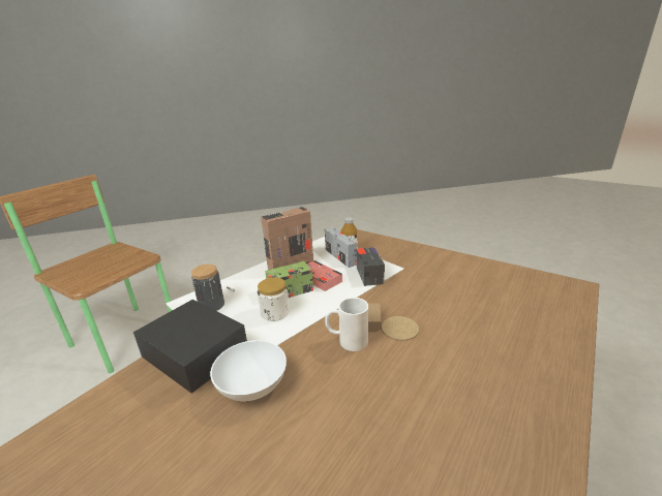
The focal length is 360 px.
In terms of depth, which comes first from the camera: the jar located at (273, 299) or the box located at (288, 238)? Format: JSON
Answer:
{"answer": "jar"}
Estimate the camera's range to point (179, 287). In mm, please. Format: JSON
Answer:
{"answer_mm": 2488}
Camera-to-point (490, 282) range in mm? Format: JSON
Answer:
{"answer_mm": 1178}
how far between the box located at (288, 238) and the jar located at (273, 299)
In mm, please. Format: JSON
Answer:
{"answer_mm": 288}
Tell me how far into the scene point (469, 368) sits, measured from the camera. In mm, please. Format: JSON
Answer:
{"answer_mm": 850}
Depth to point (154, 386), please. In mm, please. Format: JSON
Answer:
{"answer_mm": 835}
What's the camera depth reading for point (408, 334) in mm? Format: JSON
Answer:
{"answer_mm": 960}
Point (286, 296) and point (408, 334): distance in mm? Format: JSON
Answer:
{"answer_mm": 347}
